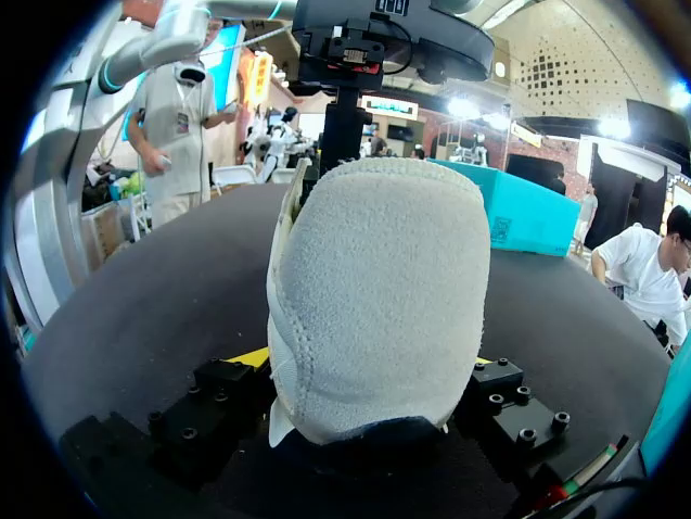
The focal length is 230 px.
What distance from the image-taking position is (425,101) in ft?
16.300

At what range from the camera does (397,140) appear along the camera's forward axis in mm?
5175

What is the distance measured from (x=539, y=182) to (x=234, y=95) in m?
7.063

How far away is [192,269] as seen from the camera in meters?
0.233

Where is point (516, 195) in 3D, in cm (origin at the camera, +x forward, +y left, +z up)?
(30.5, -29.6, 11.4)

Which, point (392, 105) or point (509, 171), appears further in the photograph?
point (392, 105)

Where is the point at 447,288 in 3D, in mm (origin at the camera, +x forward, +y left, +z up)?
(54, -26, -7)

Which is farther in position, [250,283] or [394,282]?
[250,283]

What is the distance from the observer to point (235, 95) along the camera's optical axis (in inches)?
124.81

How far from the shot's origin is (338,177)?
59 millimetres

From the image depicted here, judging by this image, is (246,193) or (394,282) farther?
(246,193)

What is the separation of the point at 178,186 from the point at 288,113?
2.553 meters

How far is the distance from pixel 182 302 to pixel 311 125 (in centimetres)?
614.2

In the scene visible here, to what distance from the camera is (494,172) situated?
30.1 cm

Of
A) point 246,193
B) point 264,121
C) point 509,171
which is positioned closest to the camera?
point 246,193

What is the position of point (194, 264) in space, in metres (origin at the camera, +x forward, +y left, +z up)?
(0.245, 0.192, -0.005)

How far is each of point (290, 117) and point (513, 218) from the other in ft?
10.531

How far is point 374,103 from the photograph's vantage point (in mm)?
5110

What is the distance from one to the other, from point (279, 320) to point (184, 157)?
3.401ft

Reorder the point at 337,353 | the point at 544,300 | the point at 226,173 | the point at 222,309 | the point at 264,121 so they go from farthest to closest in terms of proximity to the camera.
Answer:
the point at 264,121 > the point at 226,173 > the point at 544,300 > the point at 222,309 > the point at 337,353

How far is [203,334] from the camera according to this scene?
0.482 feet

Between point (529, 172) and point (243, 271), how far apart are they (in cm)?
643.1

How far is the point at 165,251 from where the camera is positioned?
0.271 m
